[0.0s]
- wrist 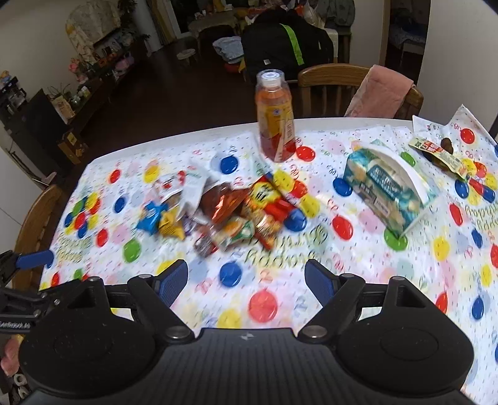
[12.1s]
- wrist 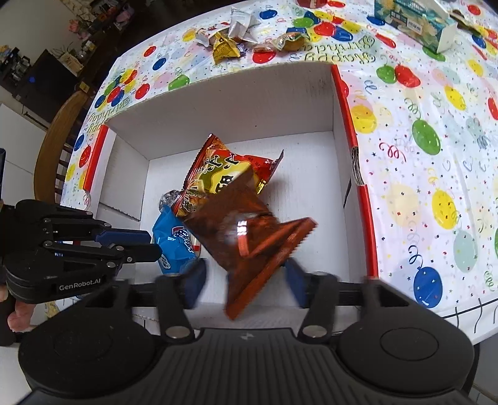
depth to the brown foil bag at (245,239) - 13.8 centimetres
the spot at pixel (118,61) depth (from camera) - 54.2 centimetres
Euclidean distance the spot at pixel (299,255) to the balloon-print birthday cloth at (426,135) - 23.2 centimetres
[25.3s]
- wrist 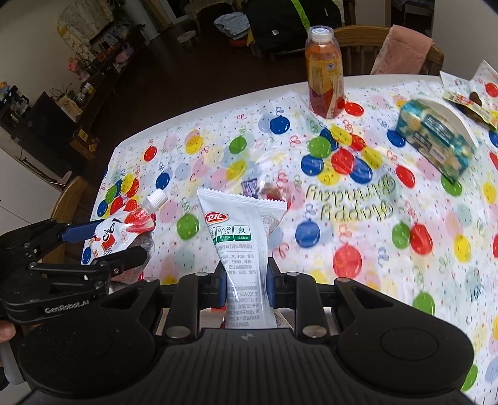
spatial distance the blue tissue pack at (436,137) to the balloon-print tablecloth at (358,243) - 23.1 centimetres
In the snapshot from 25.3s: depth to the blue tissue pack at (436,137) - 28.1 centimetres
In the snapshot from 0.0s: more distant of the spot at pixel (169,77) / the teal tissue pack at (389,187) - the spot at pixel (169,77)
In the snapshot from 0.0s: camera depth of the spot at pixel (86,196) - 54.6 centimetres
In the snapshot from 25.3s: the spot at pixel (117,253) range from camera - 17.4 centimetres
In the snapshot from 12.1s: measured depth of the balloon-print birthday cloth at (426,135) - 22.7 centimetres
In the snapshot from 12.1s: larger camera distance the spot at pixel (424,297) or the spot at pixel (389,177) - the spot at pixel (389,177)
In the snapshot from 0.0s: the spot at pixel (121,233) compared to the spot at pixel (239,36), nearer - the spot at pixel (121,233)
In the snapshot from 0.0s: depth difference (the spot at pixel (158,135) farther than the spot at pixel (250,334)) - 178.5 centimetres
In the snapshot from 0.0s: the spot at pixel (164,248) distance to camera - 41.9 centimetres
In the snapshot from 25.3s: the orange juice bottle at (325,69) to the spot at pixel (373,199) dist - 23.5 centimetres
